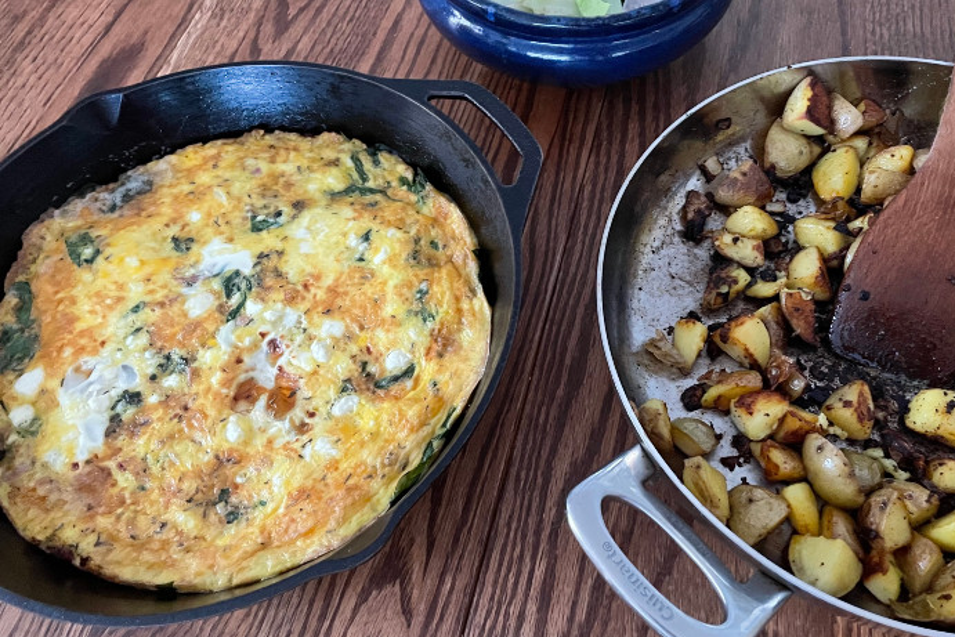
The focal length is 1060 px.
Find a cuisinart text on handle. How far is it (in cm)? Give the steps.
Pixel: (639, 582)
Endpoints: (603, 542), (670, 616)
Size in the image = √((670 - 603)² + (616 - 542)²) = 100 px
Physical size ≈ 4.4 cm
Depth = focal length × physical size / size in the image = 1060 × 4.4 / 100 = 46.6 cm
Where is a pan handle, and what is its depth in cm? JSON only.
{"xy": [643, 593], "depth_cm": 46.3}
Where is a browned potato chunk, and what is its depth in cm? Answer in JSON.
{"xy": [946, 608], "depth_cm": 48.8}
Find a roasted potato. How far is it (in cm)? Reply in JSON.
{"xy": [946, 419], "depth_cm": 55.1}
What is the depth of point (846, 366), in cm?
59.9
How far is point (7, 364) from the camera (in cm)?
57.7
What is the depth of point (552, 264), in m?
0.661
